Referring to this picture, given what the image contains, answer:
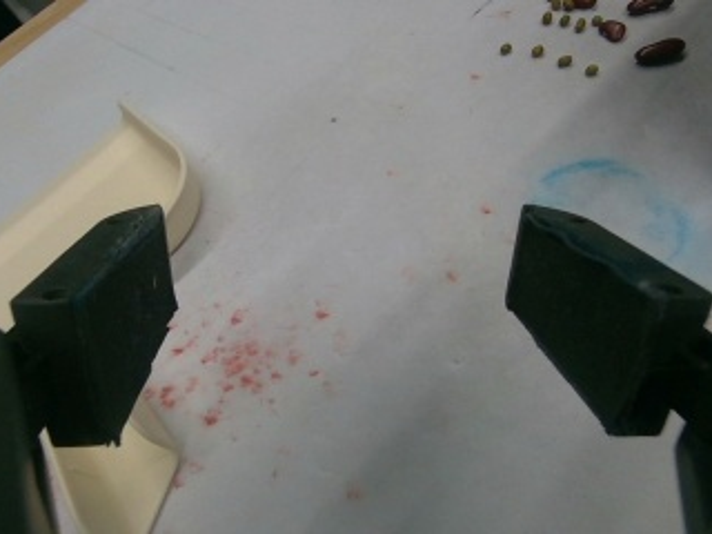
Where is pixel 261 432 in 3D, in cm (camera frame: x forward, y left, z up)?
(15.2, 3.0, -5.3)

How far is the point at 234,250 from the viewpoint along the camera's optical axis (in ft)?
0.632

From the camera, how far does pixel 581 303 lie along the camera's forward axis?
9.0 cm

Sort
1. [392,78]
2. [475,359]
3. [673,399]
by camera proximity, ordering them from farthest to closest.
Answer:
[392,78] > [475,359] > [673,399]

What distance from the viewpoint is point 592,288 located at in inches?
3.41

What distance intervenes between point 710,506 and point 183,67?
0.291 m

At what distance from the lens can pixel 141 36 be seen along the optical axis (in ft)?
0.994

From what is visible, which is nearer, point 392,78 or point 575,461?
point 575,461

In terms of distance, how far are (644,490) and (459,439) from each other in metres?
0.045

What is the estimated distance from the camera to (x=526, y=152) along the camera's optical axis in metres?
0.186

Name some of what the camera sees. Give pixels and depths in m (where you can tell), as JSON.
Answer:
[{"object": "dustpan", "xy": [12, 268], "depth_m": 0.214}, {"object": "faint blue ring", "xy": [612, 194]}]

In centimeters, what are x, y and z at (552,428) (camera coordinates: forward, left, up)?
(13.6, -5.3, -4.4)

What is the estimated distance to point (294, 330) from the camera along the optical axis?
0.168 meters

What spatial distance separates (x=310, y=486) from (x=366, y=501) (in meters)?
0.017

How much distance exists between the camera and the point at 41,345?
71 millimetres

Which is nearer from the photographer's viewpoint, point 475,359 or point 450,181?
point 475,359

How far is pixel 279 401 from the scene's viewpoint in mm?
156

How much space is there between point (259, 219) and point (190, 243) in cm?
3.2
